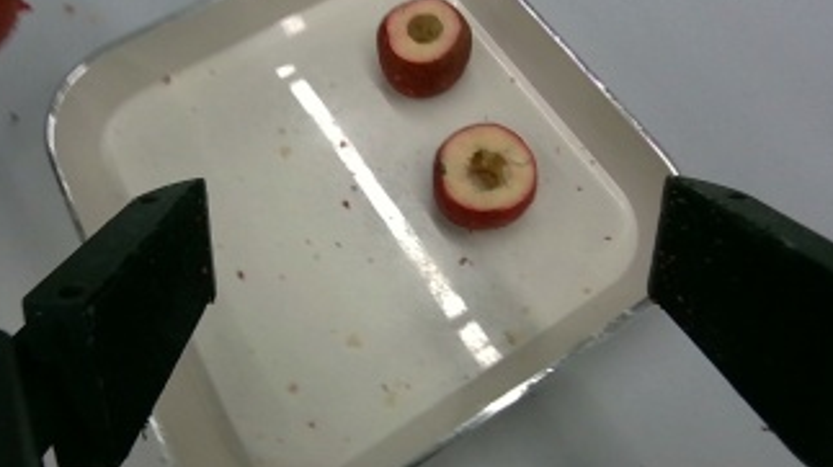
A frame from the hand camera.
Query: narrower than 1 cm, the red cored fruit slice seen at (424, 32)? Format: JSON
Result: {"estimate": false}
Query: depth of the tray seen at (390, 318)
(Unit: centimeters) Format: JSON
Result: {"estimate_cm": 15.5}
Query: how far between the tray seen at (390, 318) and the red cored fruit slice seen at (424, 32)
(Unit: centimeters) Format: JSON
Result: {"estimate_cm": 8.8}
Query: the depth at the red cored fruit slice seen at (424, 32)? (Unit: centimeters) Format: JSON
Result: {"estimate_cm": 17.7}
